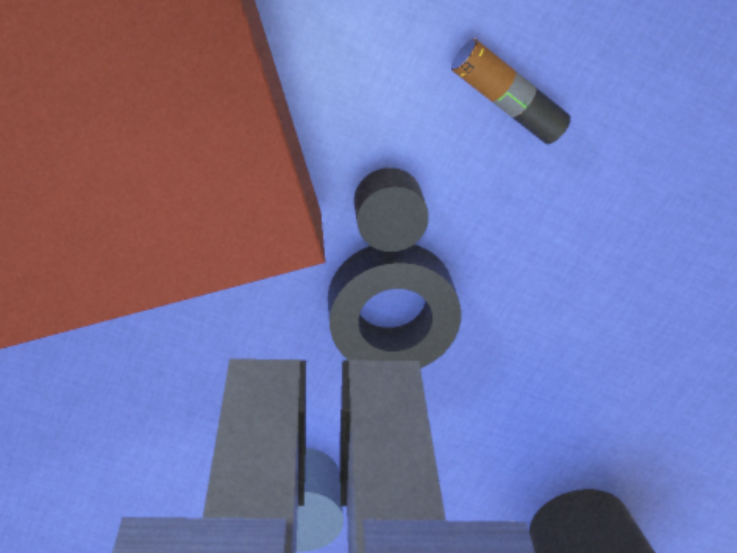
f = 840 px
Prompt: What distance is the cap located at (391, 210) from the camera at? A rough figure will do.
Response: Estimated at 334 mm.

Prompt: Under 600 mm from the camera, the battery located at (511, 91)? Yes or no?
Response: yes

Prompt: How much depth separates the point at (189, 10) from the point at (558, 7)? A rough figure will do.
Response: The point at (558, 7) is 56 mm farther back.

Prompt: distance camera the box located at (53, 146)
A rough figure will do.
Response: The camera is 282 mm from the box located at (53, 146).

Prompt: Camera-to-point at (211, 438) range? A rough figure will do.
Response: The point at (211, 438) sits about 410 mm away.

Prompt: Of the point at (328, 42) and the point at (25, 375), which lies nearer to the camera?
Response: The closer one is the point at (328, 42).

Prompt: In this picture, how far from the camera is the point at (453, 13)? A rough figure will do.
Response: Looks like 317 mm.

